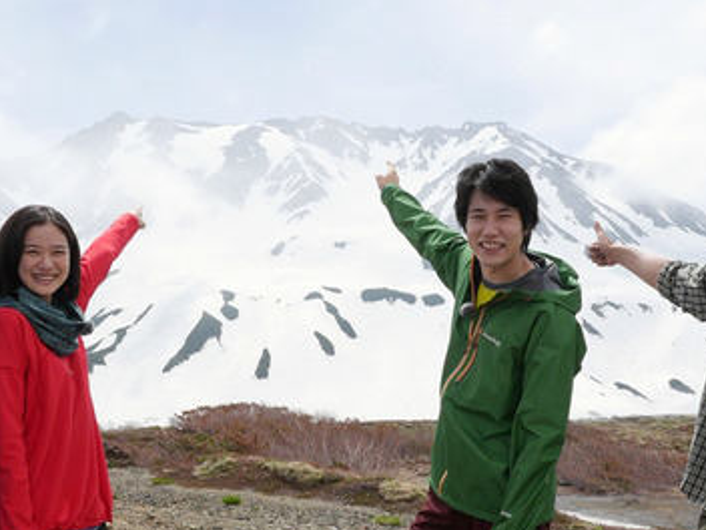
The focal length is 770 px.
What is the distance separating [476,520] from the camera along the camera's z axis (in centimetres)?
327

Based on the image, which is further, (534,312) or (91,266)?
(91,266)

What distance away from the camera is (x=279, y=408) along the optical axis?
32790 millimetres

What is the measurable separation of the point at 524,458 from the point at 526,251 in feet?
3.32

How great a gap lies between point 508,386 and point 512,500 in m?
0.49

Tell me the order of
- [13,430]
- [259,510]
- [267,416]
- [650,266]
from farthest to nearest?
[267,416], [259,510], [650,266], [13,430]

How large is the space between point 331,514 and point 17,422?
11.1 metres

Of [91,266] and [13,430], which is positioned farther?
[91,266]

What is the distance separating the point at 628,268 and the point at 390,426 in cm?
2788

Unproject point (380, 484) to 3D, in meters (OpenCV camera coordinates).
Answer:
(0.62, 4.99, 17.11)

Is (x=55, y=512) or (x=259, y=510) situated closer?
(x=55, y=512)

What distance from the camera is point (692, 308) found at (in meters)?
3.77

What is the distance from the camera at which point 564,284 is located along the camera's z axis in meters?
3.43

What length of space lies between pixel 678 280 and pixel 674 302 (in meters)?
0.11

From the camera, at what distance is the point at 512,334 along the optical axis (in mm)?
3284

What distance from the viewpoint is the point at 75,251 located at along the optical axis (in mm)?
3627

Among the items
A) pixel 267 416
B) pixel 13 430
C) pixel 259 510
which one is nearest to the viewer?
pixel 13 430

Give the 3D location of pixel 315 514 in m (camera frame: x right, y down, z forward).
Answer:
(-0.66, 4.45, 13.44)

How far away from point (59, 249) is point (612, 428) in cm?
3835

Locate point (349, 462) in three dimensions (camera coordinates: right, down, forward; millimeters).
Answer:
(-80, 5976, 22874)

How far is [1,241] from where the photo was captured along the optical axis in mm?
3433

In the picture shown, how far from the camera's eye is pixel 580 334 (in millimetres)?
3334

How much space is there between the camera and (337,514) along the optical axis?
13.6m
